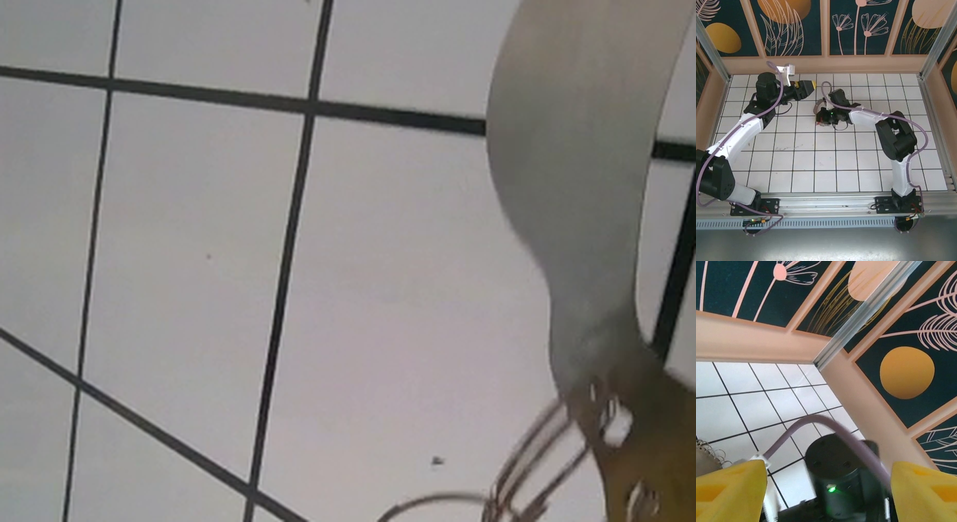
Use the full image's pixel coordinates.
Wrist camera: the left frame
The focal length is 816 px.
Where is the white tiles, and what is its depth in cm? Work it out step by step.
Pixel: (155, 269)
Opposite edges: (160, 423), (209, 105)
Span in pixels = √((209 − 160)² + (423 − 105)²) = 322 px
True span ≈ 9.4 cm
Depth = focal length × true span / span in pixels = 816 × 9.4 / 322 = 23.8 cm
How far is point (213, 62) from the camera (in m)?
0.223
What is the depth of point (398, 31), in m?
0.177
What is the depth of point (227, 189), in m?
0.220
